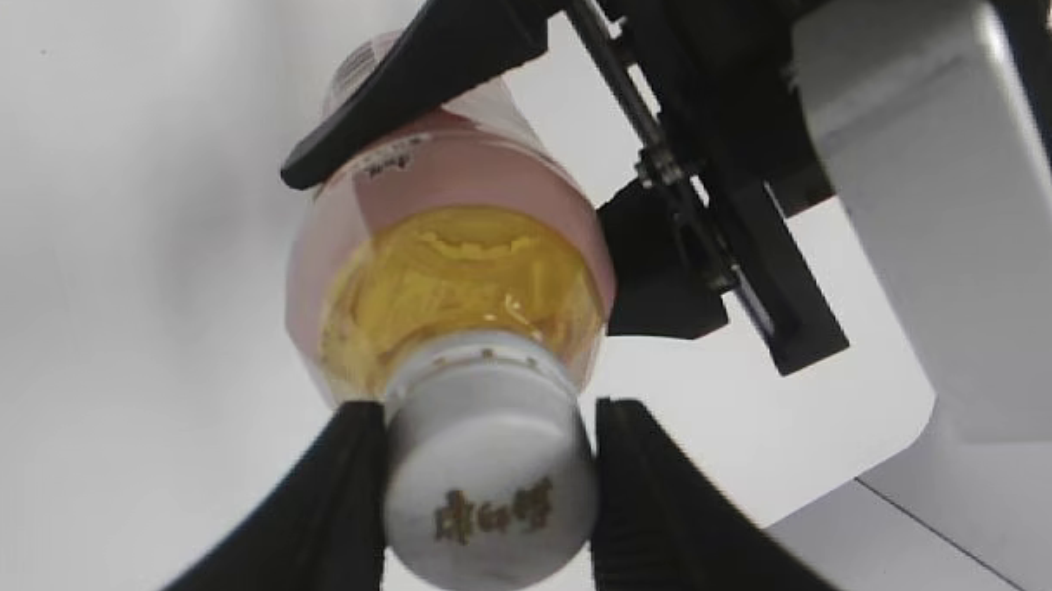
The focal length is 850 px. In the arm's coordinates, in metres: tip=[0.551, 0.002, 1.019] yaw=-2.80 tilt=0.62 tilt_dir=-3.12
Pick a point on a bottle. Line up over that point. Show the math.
Bottle: pixel (463, 255)
Going straight down, the gripper lands at: (65, 23)
Error right in the image ≈ 0.011 m
Error up in the image ≈ 0.019 m (measured parallel to the ground, though from here the point appears below the landing spot)
Image right, in the arm's axes = (cos(yaw), sin(yaw)) = (cos(-2.80), sin(-2.80)) = (-0.942, -0.335)
Image up, in the arm's axes = (-sin(yaw), cos(yaw)) = (0.335, -0.942)
Move = error right × image right + error up × image up = 0.011 × (-0.942, -0.335) + 0.019 × (0.335, -0.942) = (-0.004, -0.022) m
Goal = tip + move = (0.551, 0.002) + (-0.004, -0.022) = (0.547, -0.020) m
Length of the move = √((-0.004)² + (-0.022)²) = 0.022 m
Lined up before moving (within 0.02 m)? 0.022 ≥ 0.02, so no
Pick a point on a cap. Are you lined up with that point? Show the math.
Cap: pixel (491, 498)
Going straight down, the gripper lands at: (65, 23)
Error right in the image ≈ -0.009 m (measured parallel to the ground, though from here the point appears right of the landing spot)
Error up in the image ≈ 0.012 m (measured parallel to the ground, though from here the point appears below the landing spot)
Image right, in the arm's axes = (cos(yaw), sin(yaw)) = (cos(-2.80), sin(-2.80)) = (-0.942, -0.335)
Image up, in the arm's axes = (-sin(yaw), cos(yaw)) = (0.335, -0.942)
Move = error right × image right + error up × image up = -0.009 × (-0.942, -0.335) + 0.012 × (0.335, -0.942) = (0.012, -0.008) m
Goal = tip + move = (0.551, 0.002) + (0.012, -0.008) = (0.563, -0.006) m
Length of the move = √(0.012² + (-0.008)²) = 0.014 m
Lined up (within 0.02 m)? 0.014 < 0.02, so yes
